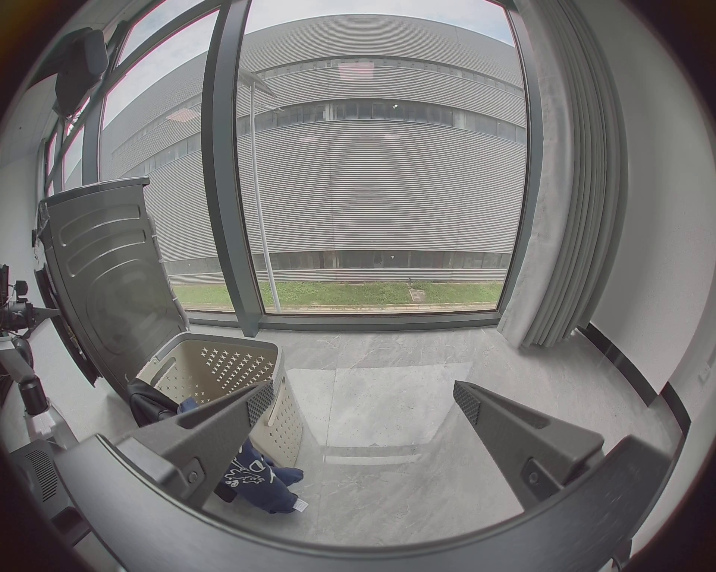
### depth of the spot at pixel [395, 279]
987 millimetres

### I need to know which is nearer the camera, the spot at pixel [504, 273] or the spot at pixel [319, 152].
the spot at pixel [319, 152]

### What's the camera depth reading for the spot at pixel [415, 310]?
1067 millimetres

### How much greater is the camera distance to the spot at pixel [518, 221] than to the spot at pixel [379, 455]?
358 millimetres

### I'm wondering how far the spot at pixel [518, 221] is from the spot at pixel [436, 339].
774 millimetres

### Report the depth value at the spot at pixel [436, 339].
942 millimetres

### How far is the spot at pixel [319, 152] located from the spot at pixel [504, 273]?
1156 millimetres

